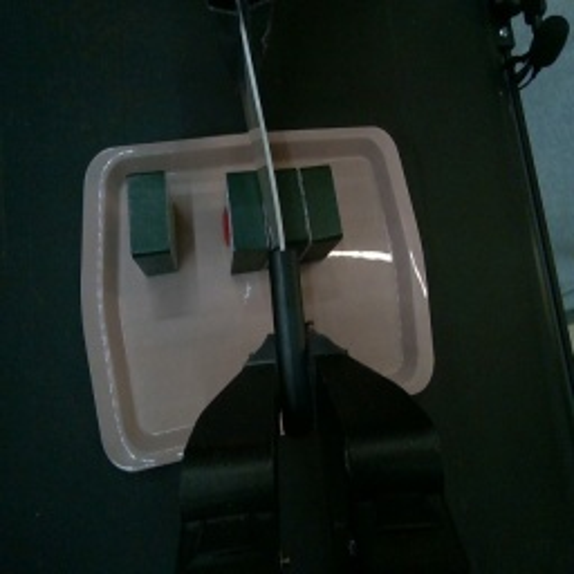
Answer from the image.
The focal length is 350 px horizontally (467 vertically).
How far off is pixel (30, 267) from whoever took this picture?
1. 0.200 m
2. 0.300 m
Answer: 1. 0.200 m
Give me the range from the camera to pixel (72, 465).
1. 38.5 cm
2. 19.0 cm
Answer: 2. 19.0 cm
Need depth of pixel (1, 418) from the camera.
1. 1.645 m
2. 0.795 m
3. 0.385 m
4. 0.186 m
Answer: 4. 0.186 m
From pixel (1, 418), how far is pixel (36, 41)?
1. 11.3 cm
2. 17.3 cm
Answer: 2. 17.3 cm
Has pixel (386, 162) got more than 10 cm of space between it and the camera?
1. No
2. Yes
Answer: 2. Yes
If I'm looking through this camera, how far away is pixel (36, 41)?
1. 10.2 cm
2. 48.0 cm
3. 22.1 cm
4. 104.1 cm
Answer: 3. 22.1 cm
